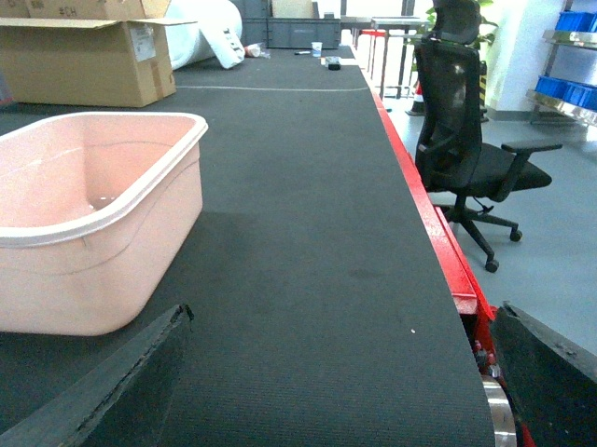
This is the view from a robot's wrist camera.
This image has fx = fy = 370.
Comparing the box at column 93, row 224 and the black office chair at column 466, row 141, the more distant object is the black office chair.
